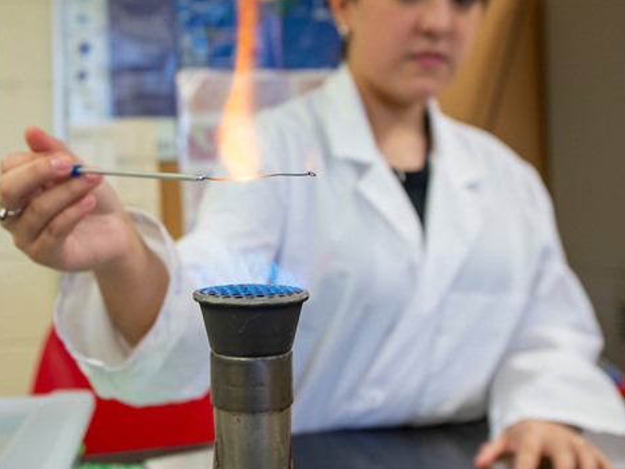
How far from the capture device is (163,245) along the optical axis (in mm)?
732

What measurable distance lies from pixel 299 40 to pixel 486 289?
98 cm

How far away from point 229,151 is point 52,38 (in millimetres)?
588

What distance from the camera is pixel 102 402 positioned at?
1063 mm

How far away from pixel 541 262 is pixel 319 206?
0.46m

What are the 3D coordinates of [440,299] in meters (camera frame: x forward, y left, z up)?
(1.26, -0.23, -0.12)

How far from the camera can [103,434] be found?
1058 mm

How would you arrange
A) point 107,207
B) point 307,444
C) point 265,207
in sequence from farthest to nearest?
1. point 265,207
2. point 307,444
3. point 107,207

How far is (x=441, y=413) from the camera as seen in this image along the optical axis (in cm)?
122

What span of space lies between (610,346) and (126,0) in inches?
67.7

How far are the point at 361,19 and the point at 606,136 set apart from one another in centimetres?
107

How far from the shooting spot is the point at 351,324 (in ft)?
3.98

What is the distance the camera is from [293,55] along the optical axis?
192 centimetres

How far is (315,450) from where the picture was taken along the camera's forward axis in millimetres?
910

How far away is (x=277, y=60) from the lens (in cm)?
191

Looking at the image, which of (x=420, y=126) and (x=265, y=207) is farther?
(x=420, y=126)

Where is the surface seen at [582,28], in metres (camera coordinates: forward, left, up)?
(2.09, -0.81, 0.62)

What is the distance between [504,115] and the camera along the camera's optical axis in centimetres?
222

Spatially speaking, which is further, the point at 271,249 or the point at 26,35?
the point at 26,35

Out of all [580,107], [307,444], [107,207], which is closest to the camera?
[107,207]

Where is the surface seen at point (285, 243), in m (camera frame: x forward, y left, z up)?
(1.19, 0.05, -0.02)

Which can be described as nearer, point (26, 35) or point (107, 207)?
point (107, 207)

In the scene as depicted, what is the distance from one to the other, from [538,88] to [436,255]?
124cm
